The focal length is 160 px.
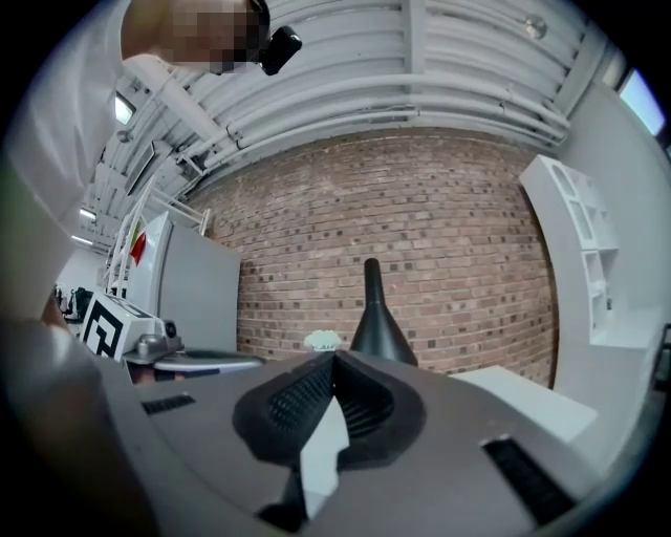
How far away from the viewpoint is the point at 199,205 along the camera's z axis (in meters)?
1.41

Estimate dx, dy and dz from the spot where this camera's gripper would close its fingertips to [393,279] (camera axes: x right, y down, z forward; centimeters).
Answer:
(30.6, -0.3, 69.2)

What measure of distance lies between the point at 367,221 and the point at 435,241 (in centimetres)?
40.3

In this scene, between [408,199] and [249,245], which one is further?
[249,245]

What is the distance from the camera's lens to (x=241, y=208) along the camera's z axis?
3.857 ft

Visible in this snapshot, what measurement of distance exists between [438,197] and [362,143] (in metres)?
0.74

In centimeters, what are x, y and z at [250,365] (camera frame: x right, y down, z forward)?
(-8.3, 9.2, 12.8)

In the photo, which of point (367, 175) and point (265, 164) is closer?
point (367, 175)

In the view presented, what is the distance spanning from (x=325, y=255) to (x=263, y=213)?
622 mm

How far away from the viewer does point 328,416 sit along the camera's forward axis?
44.5cm

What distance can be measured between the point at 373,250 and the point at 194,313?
989 mm

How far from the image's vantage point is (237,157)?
129.7 centimetres

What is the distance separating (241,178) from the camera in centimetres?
128.7

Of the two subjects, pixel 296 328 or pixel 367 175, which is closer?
pixel 296 328

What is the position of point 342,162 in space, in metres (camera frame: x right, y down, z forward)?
(0.044, -0.801, 1.041)

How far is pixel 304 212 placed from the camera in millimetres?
1008

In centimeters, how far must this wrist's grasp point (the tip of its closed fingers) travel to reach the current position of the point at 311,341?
50.2

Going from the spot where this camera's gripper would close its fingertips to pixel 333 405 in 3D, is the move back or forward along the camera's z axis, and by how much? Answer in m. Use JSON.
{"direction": "forward", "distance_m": 0.387}

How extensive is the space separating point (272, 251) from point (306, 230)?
0.27 m

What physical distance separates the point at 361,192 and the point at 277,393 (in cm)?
106.4

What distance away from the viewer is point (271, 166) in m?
1.22

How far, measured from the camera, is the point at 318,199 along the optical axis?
1.01 metres

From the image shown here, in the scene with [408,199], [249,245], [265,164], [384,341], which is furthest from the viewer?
[265,164]

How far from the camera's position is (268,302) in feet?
3.05

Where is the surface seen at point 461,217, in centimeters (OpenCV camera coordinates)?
(74.5, -31.2, 77.2)

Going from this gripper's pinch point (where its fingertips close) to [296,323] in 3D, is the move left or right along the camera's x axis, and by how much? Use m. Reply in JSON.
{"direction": "left", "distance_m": 0.223}

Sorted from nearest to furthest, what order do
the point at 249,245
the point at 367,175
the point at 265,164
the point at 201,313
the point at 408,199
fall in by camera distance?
the point at 201,313
the point at 408,199
the point at 367,175
the point at 249,245
the point at 265,164
